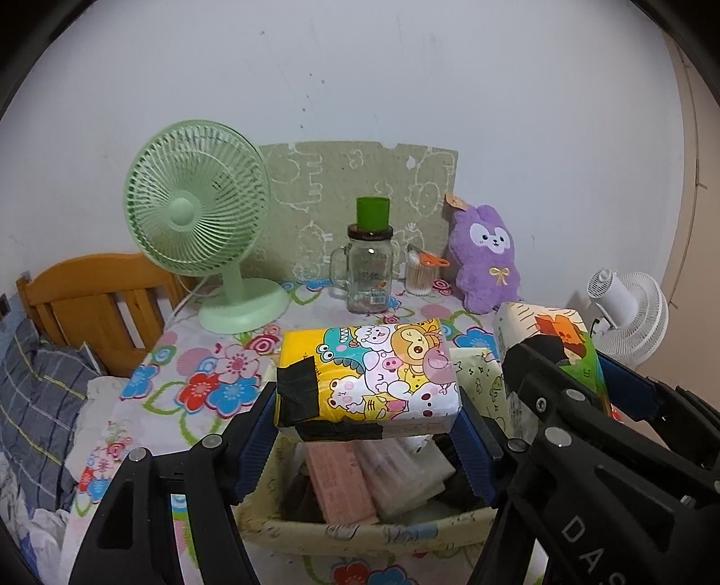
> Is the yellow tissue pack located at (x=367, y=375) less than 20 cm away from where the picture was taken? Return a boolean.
True
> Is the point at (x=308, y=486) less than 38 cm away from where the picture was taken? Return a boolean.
True
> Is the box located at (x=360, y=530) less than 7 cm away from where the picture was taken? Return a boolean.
False
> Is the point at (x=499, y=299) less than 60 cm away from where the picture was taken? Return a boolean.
True
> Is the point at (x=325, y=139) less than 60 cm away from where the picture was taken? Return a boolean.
True
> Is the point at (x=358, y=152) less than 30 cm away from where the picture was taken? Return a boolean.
False
